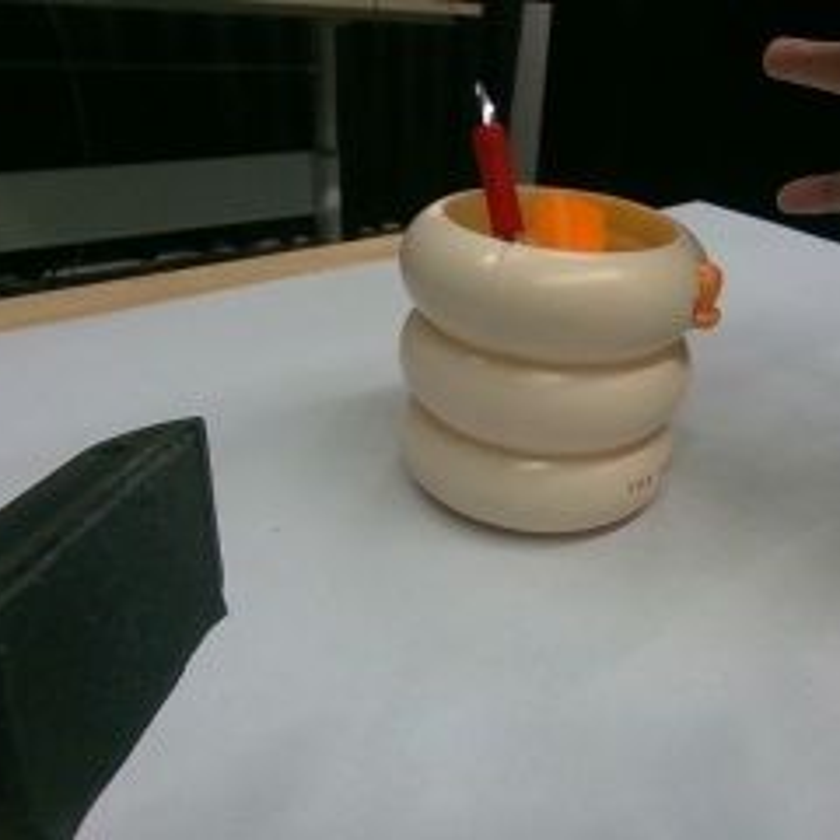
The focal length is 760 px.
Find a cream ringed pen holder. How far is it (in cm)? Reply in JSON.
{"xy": [540, 341], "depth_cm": 22.4}
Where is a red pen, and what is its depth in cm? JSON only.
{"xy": [488, 138], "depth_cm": 26.6}
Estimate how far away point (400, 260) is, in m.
0.25
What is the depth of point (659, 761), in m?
0.19
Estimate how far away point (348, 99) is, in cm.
220.8
